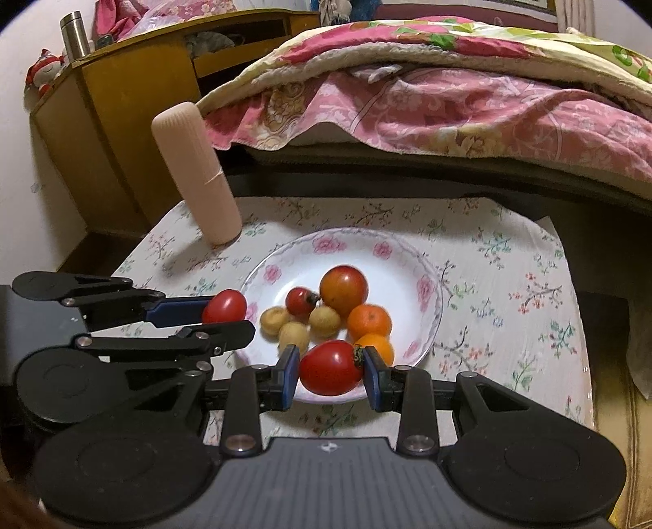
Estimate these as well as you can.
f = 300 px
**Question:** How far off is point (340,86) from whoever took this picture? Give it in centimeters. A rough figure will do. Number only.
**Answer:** 30

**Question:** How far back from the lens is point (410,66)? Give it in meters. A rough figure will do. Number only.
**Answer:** 0.27

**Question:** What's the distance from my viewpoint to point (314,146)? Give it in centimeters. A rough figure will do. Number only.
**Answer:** 38

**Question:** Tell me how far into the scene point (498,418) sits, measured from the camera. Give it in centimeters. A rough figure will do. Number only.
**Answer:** 6

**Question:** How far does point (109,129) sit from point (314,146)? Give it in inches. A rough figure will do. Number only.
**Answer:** 21

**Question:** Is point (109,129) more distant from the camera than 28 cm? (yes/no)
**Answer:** Yes.

